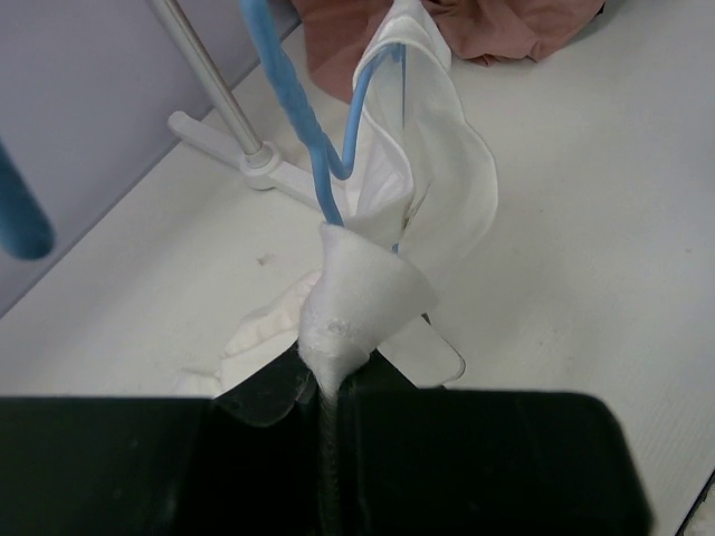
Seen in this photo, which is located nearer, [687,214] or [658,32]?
[687,214]

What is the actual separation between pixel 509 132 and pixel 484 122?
0.03 metres

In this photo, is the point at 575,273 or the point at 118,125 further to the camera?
the point at 118,125

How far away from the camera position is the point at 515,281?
1.371 feet

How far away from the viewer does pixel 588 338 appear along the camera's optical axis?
0.38 metres

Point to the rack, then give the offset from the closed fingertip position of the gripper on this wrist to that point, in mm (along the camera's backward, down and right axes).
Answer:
(211,134), offset (-441, -207, -187)

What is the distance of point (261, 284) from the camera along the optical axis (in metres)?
0.49

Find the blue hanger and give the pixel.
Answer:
[294,106]

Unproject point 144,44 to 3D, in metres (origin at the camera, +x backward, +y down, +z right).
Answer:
(-0.555, -0.297, -0.268)

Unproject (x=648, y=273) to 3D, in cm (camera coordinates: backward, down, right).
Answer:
(-39.0, -0.2, 26.6)

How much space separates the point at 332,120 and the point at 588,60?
313mm

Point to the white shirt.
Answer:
(437, 179)

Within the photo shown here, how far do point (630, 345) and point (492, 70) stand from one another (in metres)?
0.36

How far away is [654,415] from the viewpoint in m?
0.34

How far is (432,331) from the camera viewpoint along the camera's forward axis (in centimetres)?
41.3

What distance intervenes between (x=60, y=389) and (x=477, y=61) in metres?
0.64

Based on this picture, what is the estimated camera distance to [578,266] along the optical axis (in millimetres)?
409

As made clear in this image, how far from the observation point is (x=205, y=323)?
19.24 inches

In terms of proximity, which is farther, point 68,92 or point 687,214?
point 68,92

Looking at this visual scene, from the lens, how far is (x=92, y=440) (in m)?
0.03
